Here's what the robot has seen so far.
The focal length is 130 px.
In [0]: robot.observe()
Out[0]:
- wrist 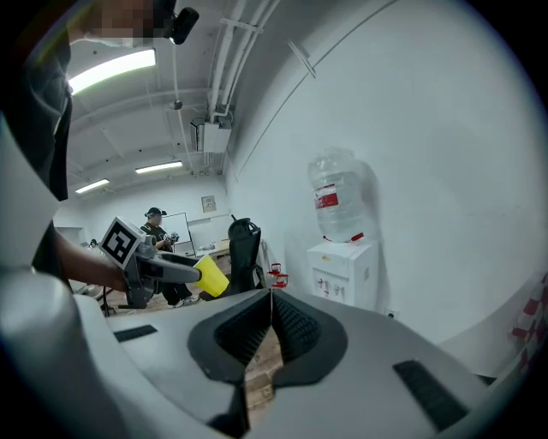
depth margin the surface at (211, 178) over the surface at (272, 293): 353.8cm
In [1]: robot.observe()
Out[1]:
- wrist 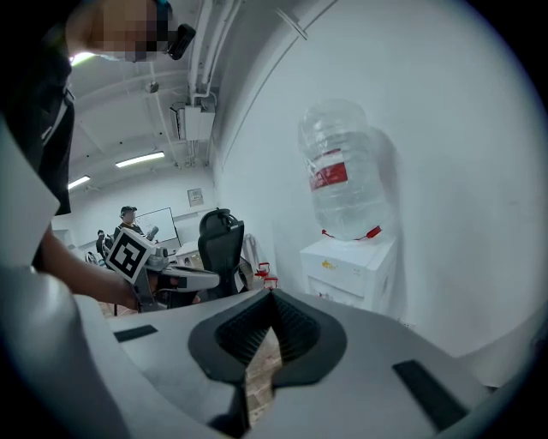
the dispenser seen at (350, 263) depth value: 31.6cm
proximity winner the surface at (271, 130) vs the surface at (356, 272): the surface at (356, 272)
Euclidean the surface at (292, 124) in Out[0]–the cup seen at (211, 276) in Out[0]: 126.4cm
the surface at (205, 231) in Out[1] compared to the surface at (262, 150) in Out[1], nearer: the surface at (205, 231) in Out[1]
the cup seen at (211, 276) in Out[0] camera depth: 22.6cm
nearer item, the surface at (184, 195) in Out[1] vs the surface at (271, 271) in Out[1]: the surface at (271, 271) in Out[1]
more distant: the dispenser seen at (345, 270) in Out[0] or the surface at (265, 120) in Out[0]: the surface at (265, 120) in Out[0]
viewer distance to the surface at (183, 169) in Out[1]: 303.0cm
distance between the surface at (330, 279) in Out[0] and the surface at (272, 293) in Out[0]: 61.7cm
